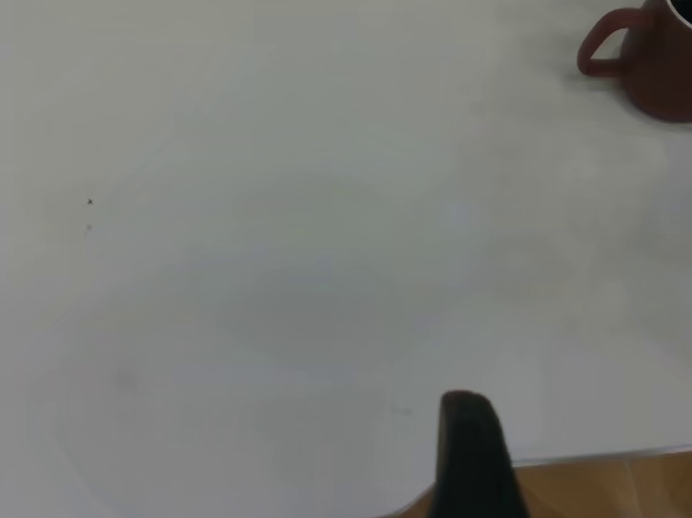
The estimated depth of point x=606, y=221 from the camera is 516 mm.
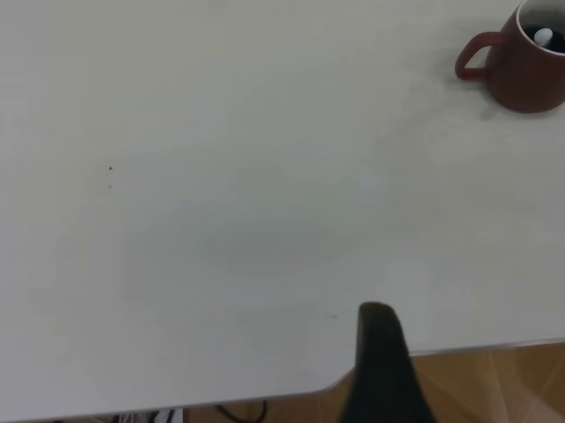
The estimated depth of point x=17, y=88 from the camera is 569 mm.
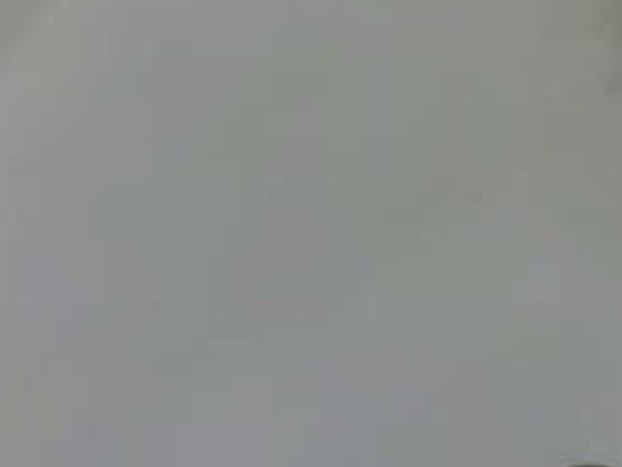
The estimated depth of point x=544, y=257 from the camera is 596 mm.
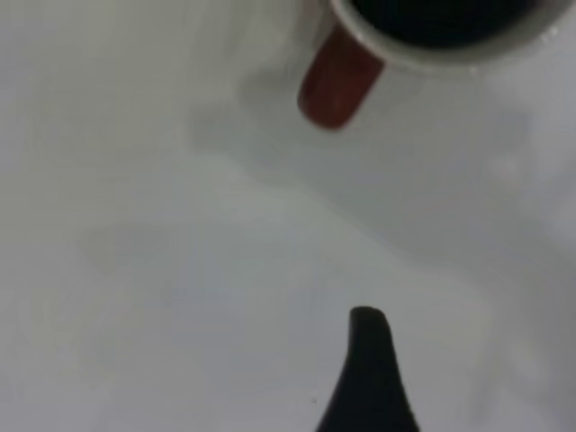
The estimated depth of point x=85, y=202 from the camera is 294 mm.
